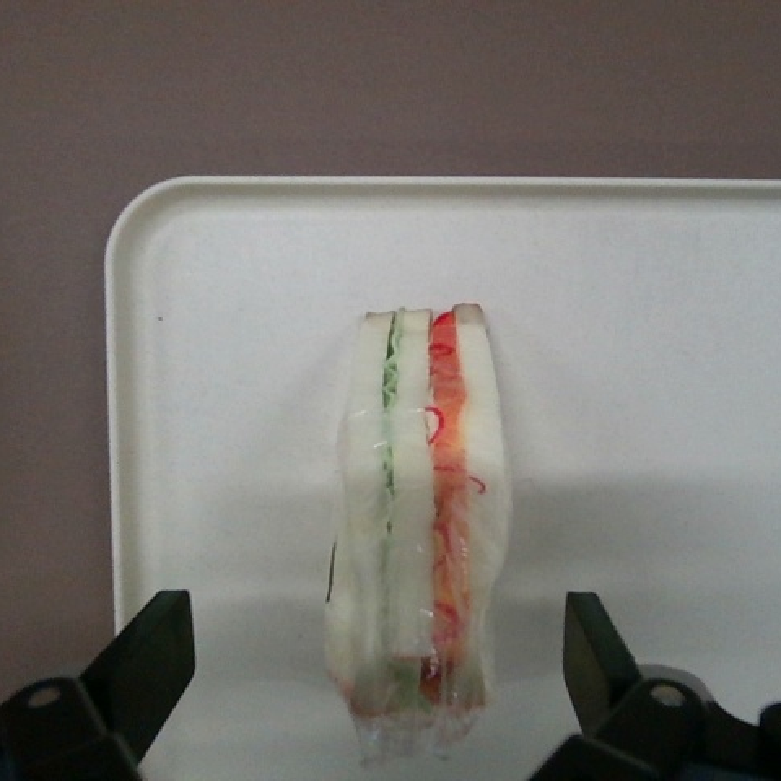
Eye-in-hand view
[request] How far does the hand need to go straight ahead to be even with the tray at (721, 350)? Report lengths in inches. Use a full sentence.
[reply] The approach depth from the fingertips to the tray at (721, 350) is about 4.1 in.
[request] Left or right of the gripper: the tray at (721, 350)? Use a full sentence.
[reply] The lateral correction needed for the tray at (721, 350) is to the right.
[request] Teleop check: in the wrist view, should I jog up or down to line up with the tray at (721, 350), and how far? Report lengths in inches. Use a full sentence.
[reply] Aligning the fingers with the tray at (721, 350), as seen in the wrist camera, takes a vertical move of 2.2 in up.
